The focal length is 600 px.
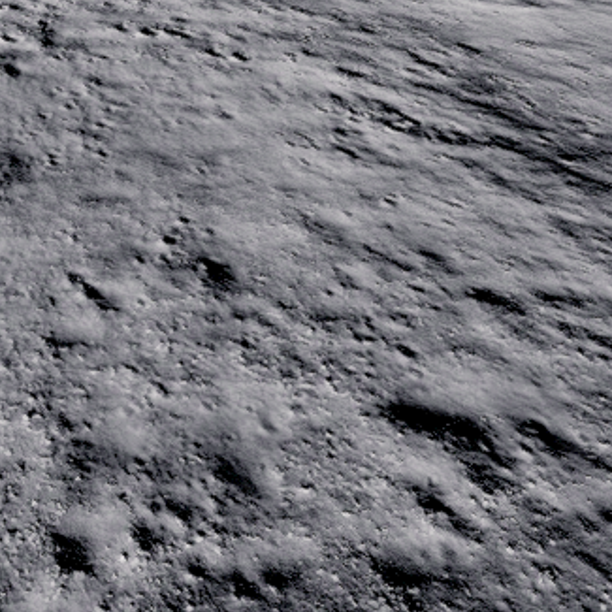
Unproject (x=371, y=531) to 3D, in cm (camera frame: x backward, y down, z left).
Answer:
(-758, 252, -77)

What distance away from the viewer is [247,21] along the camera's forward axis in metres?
21.9

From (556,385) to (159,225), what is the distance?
7655 millimetres

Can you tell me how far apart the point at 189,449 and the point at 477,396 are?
412 centimetres

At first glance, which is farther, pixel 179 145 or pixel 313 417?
pixel 179 145

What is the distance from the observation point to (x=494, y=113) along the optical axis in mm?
16809

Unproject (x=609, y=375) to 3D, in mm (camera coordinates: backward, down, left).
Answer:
(-9550, 986, -4649)

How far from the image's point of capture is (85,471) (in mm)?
7960

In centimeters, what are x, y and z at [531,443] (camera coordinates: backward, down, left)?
(-857, 176, -304)

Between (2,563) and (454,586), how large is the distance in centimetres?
487

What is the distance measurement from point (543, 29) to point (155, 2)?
53.3 feet

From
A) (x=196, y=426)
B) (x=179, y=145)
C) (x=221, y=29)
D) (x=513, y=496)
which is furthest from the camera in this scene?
(x=221, y=29)

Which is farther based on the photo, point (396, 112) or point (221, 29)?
point (221, 29)

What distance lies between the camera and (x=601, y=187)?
14029mm

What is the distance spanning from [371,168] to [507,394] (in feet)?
22.3

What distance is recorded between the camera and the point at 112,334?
9.68m

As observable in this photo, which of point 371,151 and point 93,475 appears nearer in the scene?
point 93,475

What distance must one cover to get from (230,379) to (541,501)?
4.36 meters

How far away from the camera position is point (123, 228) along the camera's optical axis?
11746 mm

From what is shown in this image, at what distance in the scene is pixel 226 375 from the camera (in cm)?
918

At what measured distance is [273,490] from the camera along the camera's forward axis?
7897 mm

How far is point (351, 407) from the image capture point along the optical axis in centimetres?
886

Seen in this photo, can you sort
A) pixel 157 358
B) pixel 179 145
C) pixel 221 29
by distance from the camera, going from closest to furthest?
pixel 157 358 < pixel 179 145 < pixel 221 29
